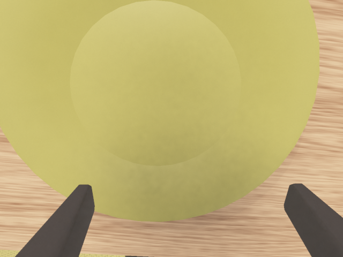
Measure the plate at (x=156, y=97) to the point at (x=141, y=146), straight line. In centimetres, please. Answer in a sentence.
Going straight from the plate at (x=156, y=97) to the point at (x=141, y=146) covers 4.1 centimetres.
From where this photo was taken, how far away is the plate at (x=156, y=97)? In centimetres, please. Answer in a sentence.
The distance between the lens and the plate at (x=156, y=97) is 17.4 centimetres.
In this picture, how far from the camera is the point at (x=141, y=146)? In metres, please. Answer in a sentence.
The camera sees the point at (x=141, y=146) at a depth of 0.191 metres.
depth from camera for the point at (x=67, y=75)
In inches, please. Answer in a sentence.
In this image, the depth of the point at (x=67, y=75) is roughly 6.5 inches.
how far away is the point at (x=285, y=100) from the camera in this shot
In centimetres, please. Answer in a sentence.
The point at (x=285, y=100) is at a depth of 16.8 centimetres.
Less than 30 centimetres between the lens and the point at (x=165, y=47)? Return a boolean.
True
